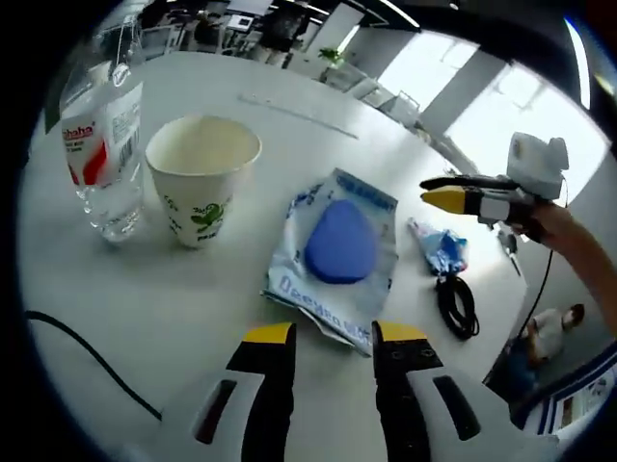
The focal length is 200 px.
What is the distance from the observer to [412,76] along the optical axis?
2.553m

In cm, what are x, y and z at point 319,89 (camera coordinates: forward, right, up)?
(64.6, -3.5, 57.8)

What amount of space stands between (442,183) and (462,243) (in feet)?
0.603

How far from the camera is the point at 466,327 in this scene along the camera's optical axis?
235mm

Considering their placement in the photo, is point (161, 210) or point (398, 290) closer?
point (161, 210)

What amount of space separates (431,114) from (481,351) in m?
3.097

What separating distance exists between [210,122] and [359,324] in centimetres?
19.9

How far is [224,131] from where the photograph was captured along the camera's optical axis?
0.116 metres

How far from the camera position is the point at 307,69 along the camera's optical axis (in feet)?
6.994

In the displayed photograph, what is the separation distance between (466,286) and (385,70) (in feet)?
14.986

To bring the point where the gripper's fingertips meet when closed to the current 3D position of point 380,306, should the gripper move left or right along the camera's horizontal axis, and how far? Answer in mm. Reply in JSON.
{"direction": "right", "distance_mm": 52}

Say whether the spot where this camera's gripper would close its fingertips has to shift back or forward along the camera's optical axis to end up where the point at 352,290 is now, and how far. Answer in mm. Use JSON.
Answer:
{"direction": "forward", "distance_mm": 58}

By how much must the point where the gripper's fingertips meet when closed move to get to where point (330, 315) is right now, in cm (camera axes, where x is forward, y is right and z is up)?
(2.4, 0.4, -0.8)

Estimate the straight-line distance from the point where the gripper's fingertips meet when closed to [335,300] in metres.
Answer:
0.043

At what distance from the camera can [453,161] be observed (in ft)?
6.489

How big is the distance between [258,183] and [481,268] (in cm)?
54.8

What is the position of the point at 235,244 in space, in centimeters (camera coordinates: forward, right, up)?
(15.5, -7.6, -0.6)

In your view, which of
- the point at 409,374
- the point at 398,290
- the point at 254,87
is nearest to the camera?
the point at 409,374

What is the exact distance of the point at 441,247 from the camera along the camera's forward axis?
0.312 metres

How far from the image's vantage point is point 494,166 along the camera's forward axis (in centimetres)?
161.7

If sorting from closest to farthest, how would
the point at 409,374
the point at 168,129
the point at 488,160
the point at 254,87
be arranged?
the point at 409,374, the point at 168,129, the point at 254,87, the point at 488,160

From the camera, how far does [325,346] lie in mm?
143

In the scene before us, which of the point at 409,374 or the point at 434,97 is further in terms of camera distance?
the point at 434,97

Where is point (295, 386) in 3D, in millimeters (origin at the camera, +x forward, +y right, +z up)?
(113, -23, -103)

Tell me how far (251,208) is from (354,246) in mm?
109

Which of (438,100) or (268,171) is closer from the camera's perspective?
(268,171)

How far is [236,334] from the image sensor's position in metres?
0.117
